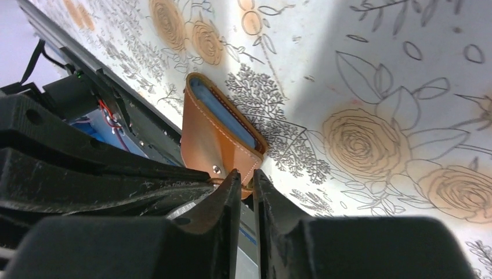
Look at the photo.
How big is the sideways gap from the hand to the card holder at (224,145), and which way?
Roughly 1.5 cm to the left.
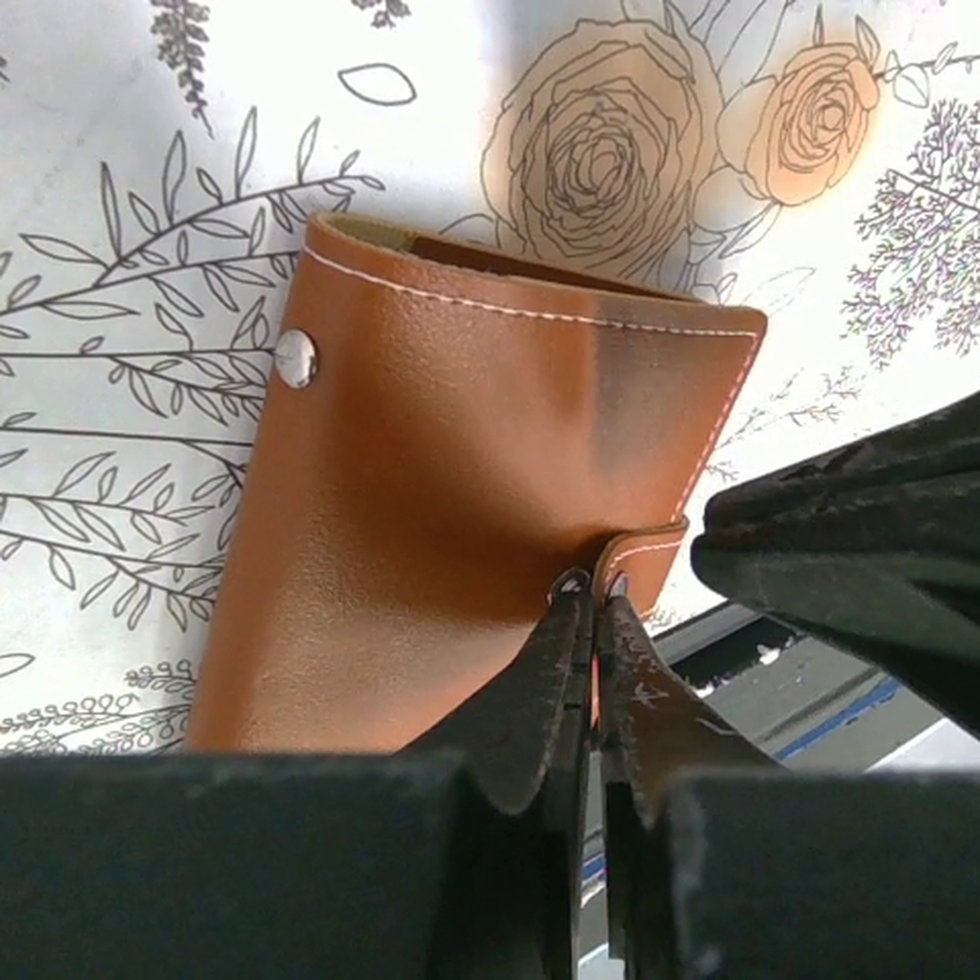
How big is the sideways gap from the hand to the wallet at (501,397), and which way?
Roughly 1.1 cm to the left.
